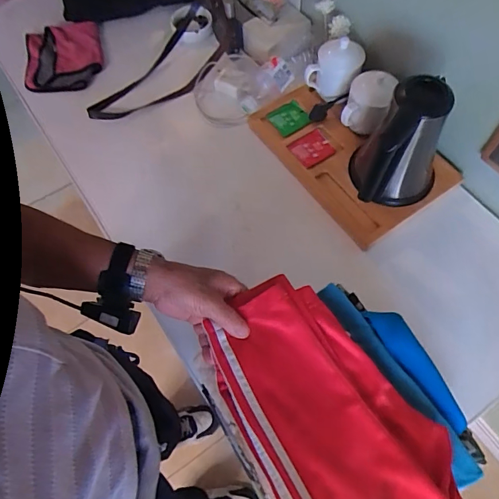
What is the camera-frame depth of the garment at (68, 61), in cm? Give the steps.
Edges: (27, 57), (104, 57)
True size across the view ~ 17.6 cm
Size in the image = 104 - 27 = 77 px
Focal length ~ 420 px
Depth = focal length * true size / size in the image = 420 * 17.6 / 77 = 96.0 cm
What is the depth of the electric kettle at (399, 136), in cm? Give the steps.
Edges: (420, 74), (386, 206)
True size across the view ~ 22.8 cm
Size in the image = sqrt((420 - 386)**2 + (206 - 74)**2) = 136 px
Depth = focal length * true size / size in the image = 420 * 22.8 / 136 = 70.4 cm
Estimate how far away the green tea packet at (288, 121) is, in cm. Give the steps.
Edges: (273, 127), (303, 109)
True size across the view ~ 7.0 cm
Size in the image = sqrt((303 - 273)**2 + (127 - 109)**2) = 35 px
Depth = focal length * true size / size in the image = 420 * 7.0 / 35 = 84.0 cm
